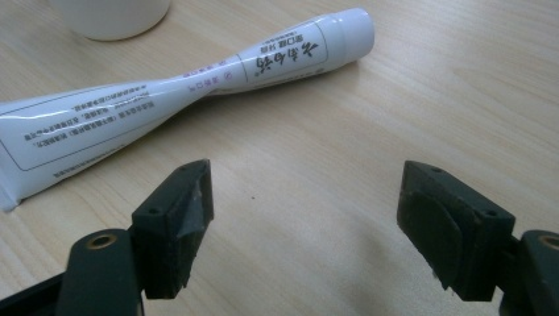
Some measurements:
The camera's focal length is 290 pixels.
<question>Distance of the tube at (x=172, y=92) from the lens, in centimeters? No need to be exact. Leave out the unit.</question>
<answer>13</answer>
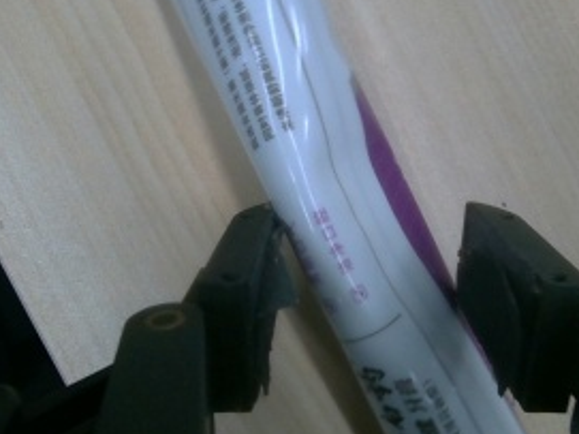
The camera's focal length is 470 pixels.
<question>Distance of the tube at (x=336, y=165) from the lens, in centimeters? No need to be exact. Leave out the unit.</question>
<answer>11</answer>
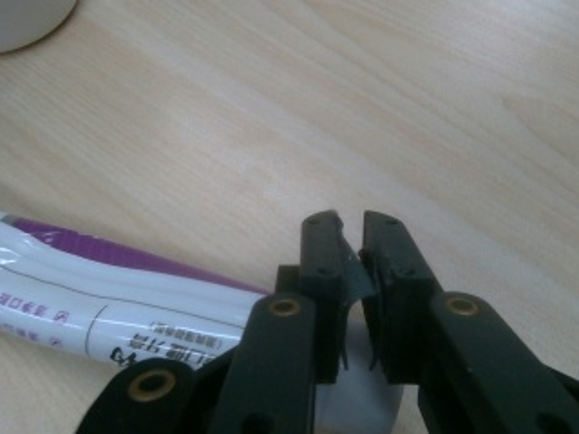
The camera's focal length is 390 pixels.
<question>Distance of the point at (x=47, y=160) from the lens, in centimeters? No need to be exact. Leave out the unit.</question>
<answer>16</answer>
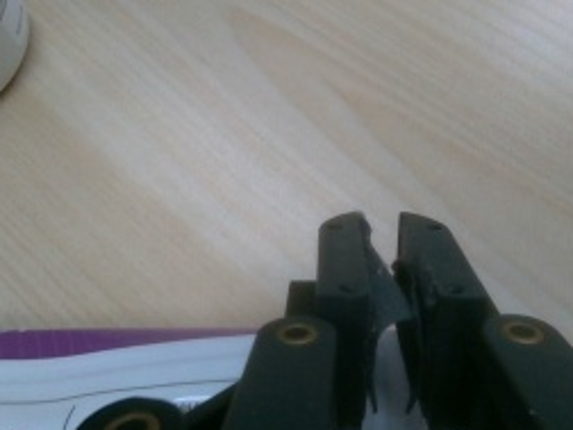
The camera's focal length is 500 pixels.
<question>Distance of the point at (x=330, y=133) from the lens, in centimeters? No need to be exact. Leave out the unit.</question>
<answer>15</answer>
